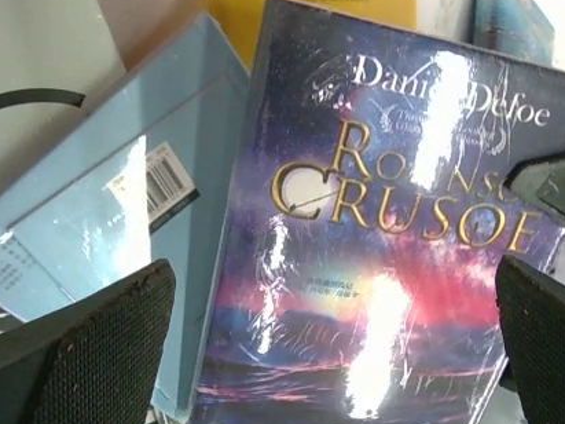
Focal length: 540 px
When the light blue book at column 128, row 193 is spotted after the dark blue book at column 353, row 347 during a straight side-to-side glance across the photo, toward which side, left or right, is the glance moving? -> Left
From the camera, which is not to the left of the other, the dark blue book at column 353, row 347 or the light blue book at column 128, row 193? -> The dark blue book
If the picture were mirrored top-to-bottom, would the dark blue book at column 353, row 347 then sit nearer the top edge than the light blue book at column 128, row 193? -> Yes
